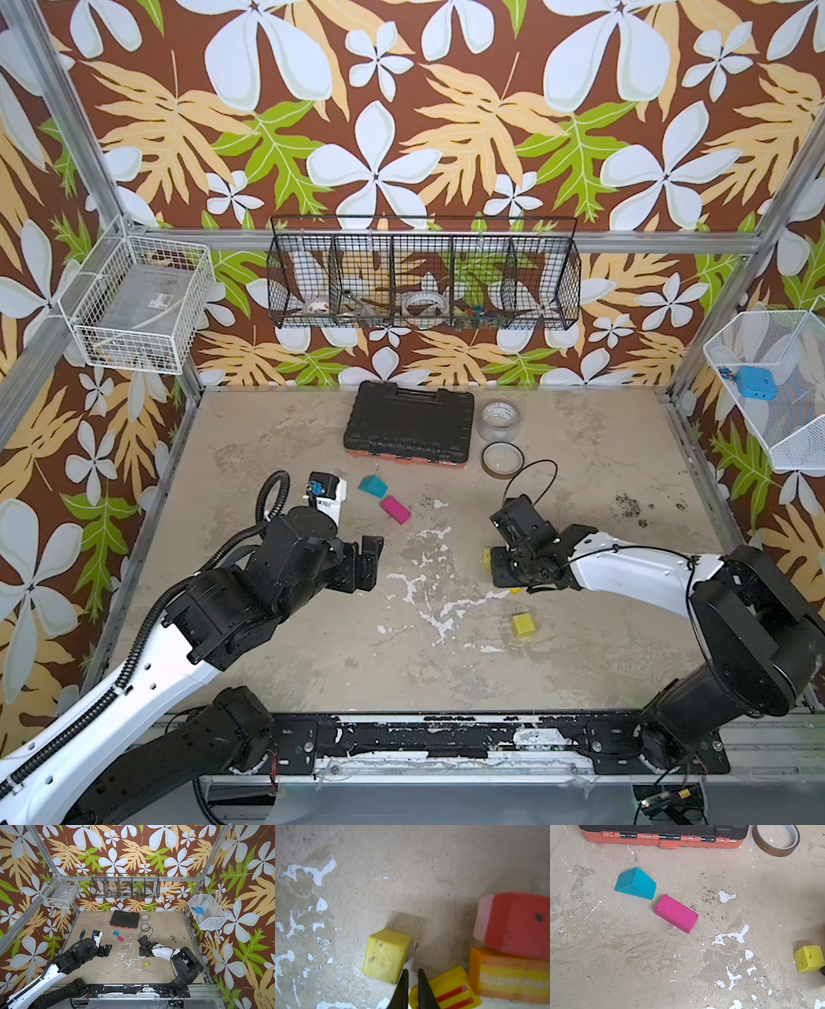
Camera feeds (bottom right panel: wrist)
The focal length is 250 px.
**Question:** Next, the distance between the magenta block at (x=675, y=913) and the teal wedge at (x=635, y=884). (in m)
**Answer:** Close to 0.069 m.

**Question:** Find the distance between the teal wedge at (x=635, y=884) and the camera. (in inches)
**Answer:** Estimated at 13.9 in.

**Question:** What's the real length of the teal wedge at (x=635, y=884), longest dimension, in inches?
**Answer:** Estimated 2.2 in.

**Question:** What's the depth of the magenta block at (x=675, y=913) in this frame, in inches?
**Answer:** 14.2 in from the camera.

